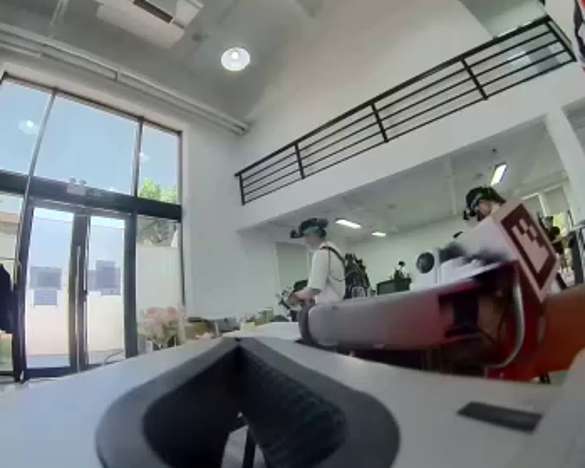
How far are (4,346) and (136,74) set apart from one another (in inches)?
180.61

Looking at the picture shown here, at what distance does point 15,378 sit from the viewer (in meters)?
1.632

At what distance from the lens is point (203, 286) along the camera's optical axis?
13.913ft

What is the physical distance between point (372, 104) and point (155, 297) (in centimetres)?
466.8

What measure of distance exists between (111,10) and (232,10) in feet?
7.069

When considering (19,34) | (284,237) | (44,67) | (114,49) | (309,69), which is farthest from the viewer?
(284,237)

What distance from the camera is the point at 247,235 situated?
212.93 inches

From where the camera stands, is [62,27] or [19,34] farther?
[62,27]

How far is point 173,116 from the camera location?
14.075ft

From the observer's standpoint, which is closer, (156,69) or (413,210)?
(156,69)

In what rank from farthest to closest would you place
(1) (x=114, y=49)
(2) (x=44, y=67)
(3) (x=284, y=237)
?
1. (3) (x=284, y=237)
2. (1) (x=114, y=49)
3. (2) (x=44, y=67)

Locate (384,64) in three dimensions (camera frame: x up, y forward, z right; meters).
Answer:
(2.743, 3.807, 1.670)

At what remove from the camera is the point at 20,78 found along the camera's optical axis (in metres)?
2.069

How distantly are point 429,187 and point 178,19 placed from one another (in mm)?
5063

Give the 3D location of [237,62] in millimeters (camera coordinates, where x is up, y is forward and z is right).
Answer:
(3073, 3921, -842)

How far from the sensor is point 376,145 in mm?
3842

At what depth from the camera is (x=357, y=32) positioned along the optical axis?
4.010 meters

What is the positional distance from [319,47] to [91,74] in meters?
4.315

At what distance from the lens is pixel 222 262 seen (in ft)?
15.410

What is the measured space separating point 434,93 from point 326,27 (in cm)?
259.0

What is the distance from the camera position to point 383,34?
12.403ft

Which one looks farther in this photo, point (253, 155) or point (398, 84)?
point (253, 155)

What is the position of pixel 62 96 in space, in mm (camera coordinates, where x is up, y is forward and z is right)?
(2351, 2737, -3683)
